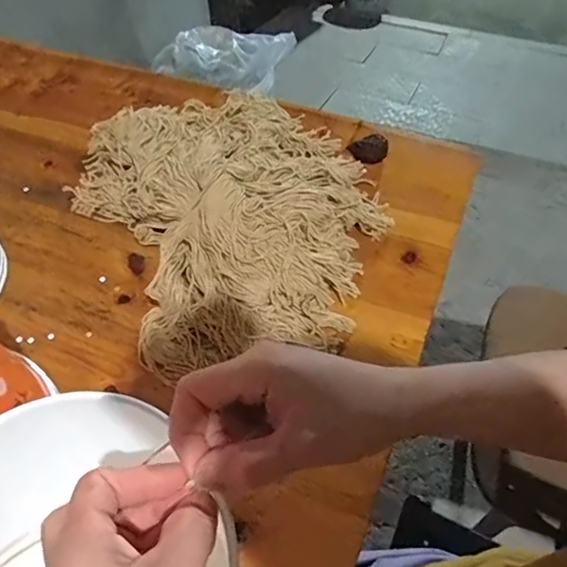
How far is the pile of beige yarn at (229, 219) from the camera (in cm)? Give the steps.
Edges: (73, 211), (388, 211)
True size: about 31.6 cm
Size in the image = 388 - 73 = 315 px
Focal length: about 510 px
Depth = focal length * true size / size in the image = 510 * 31.6 / 315 = 51.2 cm
